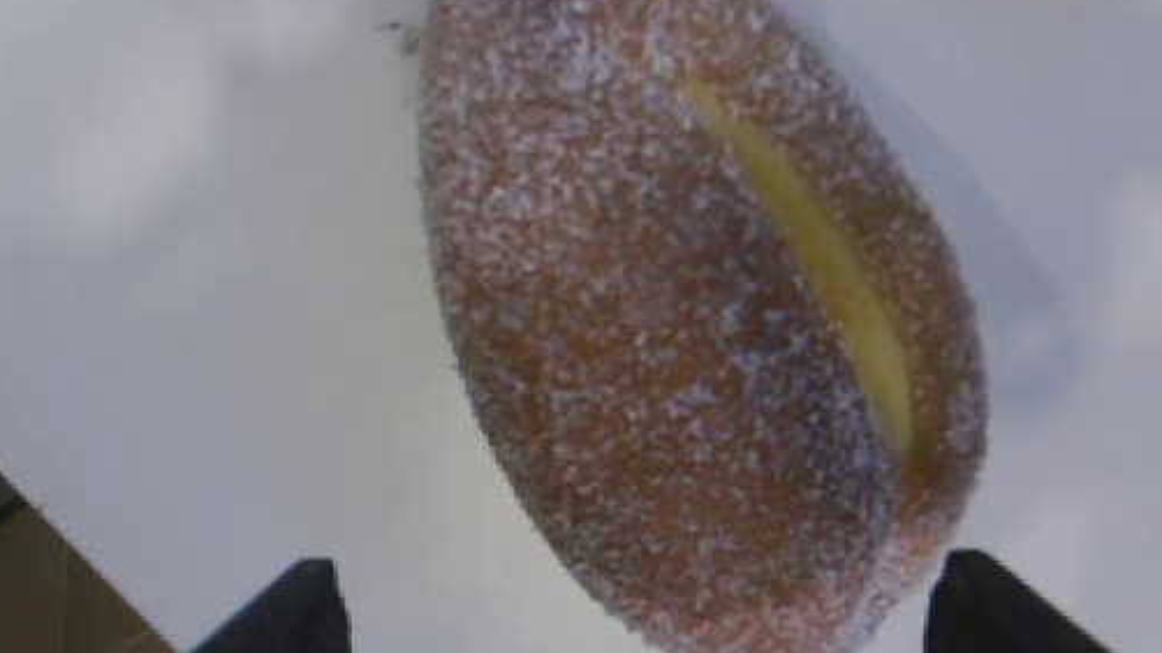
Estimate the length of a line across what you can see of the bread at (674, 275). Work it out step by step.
Actual size ~ 5.8 cm
Opposite edges: (474, 408), (882, 139)
Size in pixels = sqrt((882 - 474)**2 + (408 - 139)**2) = 489 px
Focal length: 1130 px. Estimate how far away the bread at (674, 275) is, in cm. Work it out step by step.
Depth = focal length * actual size / size in pixels = 1130 * 5.8 / 489 = 13.4 cm
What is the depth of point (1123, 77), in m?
0.180
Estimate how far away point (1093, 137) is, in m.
0.182
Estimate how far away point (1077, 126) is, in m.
0.182
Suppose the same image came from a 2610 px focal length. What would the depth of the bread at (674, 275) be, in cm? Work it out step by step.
Depth = focal length * actual size / size in pixels = 2610 * 5.8 / 489 = 31.0 cm
